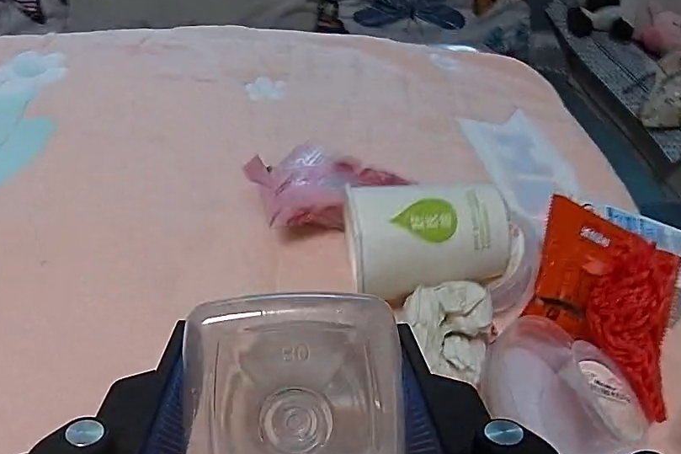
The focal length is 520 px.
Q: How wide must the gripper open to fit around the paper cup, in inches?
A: About 2.0 inches, judging by the image.
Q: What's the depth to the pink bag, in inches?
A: The pink bag sits about 12.6 inches away.
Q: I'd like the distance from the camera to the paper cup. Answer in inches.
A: Roughly 9.7 inches from the viewpoint.
